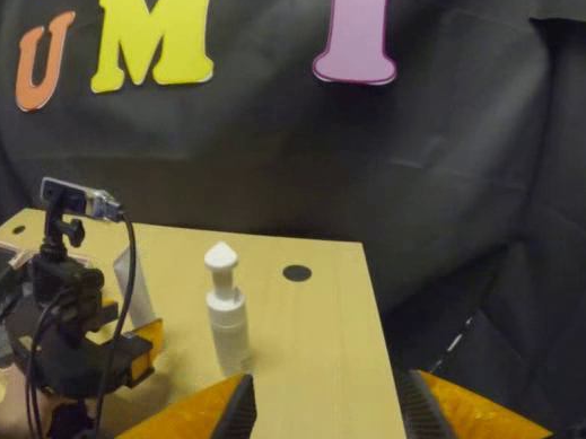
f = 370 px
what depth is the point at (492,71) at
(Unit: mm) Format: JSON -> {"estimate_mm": 624}
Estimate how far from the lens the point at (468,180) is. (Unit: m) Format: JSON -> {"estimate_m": 0.729}
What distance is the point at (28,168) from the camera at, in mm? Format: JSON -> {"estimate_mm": 770}
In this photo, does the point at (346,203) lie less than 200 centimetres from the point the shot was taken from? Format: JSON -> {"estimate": true}
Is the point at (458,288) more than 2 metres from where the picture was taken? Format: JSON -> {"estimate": false}
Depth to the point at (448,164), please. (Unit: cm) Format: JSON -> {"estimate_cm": 72.1}
